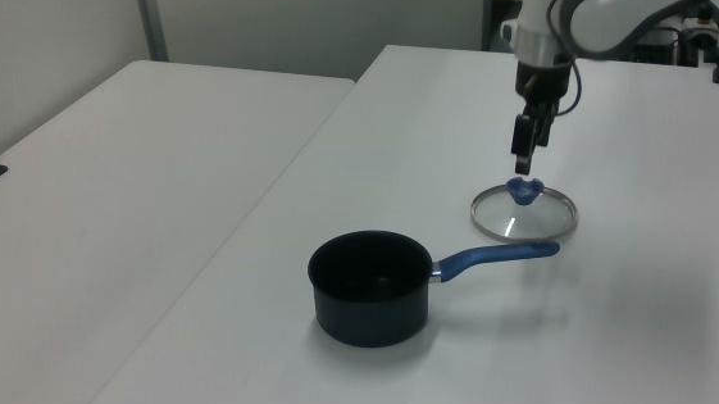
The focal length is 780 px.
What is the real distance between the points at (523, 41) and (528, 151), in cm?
15.5
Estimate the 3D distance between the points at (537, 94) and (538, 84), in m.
0.016
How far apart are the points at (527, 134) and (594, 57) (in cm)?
17.8
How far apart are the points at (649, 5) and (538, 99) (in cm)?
23.7
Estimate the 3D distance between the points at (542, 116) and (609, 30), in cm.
23.2
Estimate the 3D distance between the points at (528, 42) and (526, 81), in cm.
6.0
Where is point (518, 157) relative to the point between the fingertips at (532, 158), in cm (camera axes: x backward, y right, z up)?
5.6, -3.5, -0.5
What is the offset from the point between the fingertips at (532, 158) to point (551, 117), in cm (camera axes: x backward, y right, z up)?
2.7, 2.3, 5.9
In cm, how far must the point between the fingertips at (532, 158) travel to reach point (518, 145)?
7.3
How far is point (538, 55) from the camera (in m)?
1.068
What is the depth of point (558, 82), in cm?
109.8
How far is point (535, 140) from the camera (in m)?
1.143
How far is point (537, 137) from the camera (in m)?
1.142
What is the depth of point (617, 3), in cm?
90.4
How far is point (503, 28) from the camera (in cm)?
114.7
